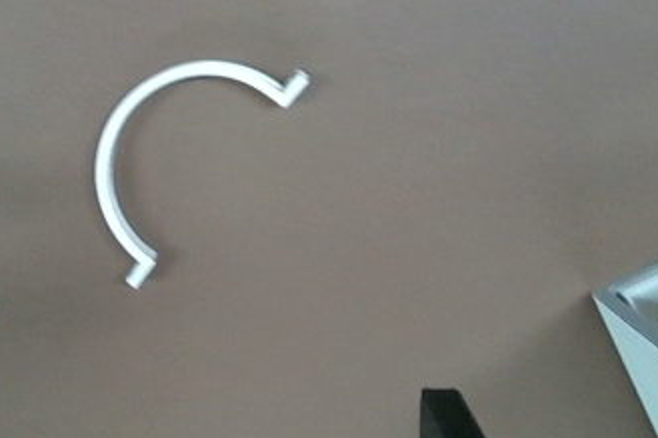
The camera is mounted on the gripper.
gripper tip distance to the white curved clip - 39 cm
